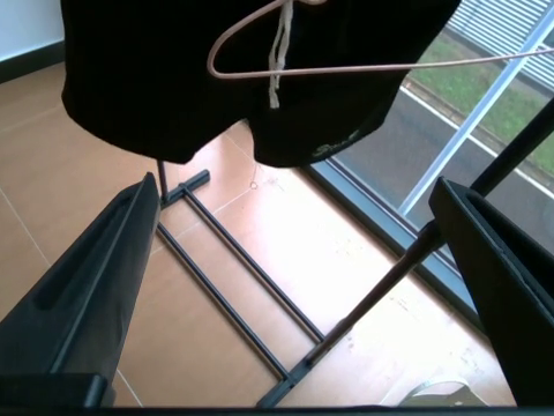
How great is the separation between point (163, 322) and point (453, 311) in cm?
93.9

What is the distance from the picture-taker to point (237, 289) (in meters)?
1.218

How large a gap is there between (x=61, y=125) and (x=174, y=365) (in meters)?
1.088

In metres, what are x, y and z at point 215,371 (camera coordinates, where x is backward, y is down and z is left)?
(-1.085, 0.477, 0.181)

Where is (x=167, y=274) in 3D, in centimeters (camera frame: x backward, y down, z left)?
(-122.1, 21.8, 35.9)

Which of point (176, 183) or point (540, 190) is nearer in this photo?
point (540, 190)

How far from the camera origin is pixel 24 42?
5.328ft

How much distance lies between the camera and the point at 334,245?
1327mm

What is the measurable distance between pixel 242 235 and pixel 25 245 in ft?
2.338

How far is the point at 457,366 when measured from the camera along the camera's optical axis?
1.151 metres

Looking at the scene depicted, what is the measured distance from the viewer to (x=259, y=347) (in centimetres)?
112.9

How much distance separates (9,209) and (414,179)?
1409mm

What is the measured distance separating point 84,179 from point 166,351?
72.6cm

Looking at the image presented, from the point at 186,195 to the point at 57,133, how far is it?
24.74 inches

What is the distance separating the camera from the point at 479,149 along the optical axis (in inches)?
41.86

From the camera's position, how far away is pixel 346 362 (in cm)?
113.2

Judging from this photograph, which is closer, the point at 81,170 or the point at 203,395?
the point at 203,395

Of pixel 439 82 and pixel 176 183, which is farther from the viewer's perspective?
pixel 176 183

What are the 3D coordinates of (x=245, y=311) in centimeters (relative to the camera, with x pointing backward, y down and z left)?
(-118.2, 32.7, 10.1)

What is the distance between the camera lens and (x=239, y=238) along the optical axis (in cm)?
131.0

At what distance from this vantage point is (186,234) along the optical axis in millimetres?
1302
